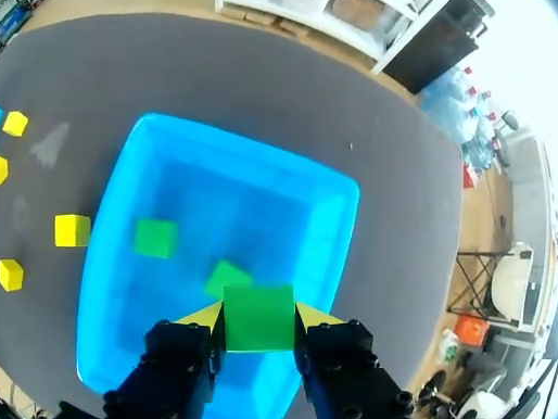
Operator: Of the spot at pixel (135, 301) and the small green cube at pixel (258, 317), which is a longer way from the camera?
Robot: The spot at pixel (135, 301), by depth.
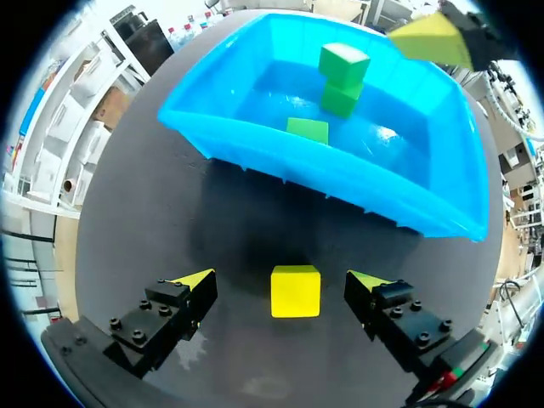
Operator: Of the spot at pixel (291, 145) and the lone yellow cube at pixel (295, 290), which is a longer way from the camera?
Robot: The lone yellow cube at pixel (295, 290), by depth.
